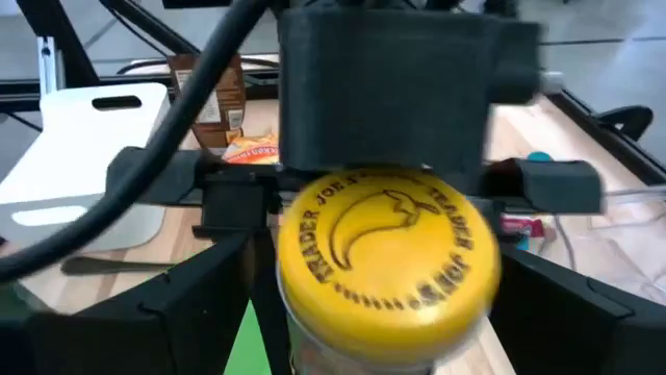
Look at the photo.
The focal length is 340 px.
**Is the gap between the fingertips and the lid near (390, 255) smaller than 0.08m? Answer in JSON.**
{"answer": true}

